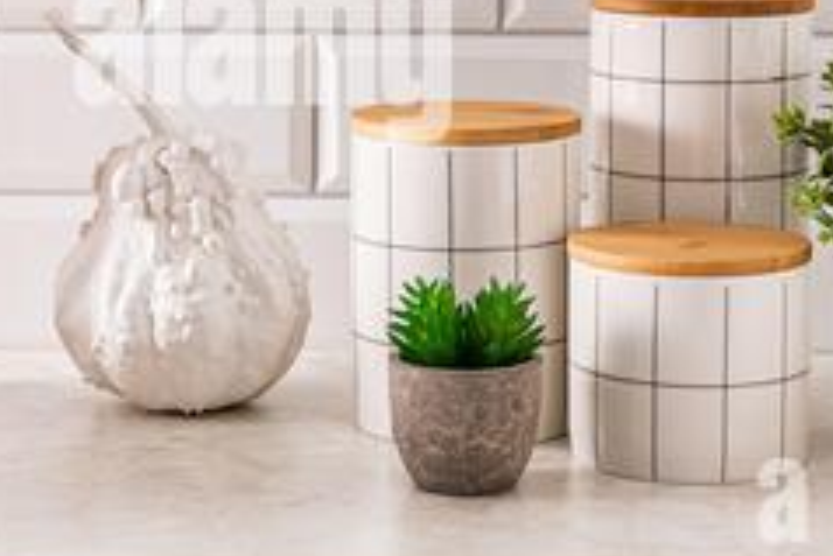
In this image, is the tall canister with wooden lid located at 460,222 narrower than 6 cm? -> No.
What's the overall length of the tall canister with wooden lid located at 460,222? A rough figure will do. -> Approx. 15 cm.
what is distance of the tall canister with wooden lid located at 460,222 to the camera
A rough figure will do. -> Approx. 157 cm.
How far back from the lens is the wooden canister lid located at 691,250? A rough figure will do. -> Approx. 153 cm.
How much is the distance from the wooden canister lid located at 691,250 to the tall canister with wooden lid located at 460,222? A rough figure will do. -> Approx. 10 cm.
